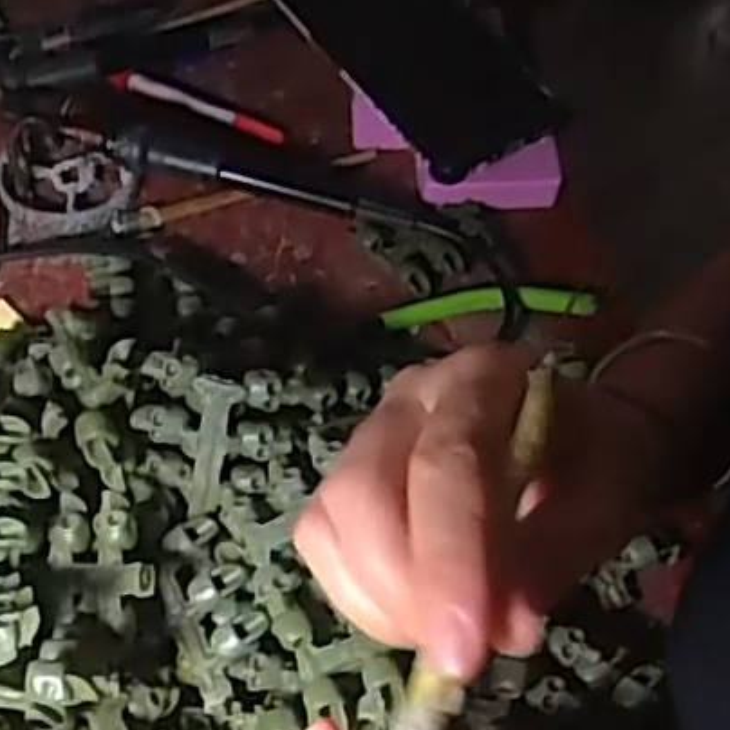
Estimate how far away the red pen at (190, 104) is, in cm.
56.7
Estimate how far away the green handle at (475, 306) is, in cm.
49.6
